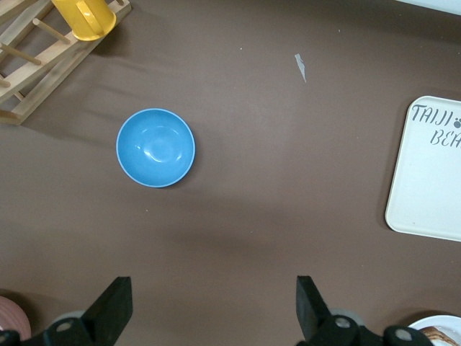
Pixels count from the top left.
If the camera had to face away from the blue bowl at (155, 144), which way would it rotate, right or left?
Right.

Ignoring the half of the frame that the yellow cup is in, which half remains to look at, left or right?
Right.

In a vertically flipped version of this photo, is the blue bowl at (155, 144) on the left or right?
Left.

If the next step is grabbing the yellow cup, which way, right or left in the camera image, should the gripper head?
Left.

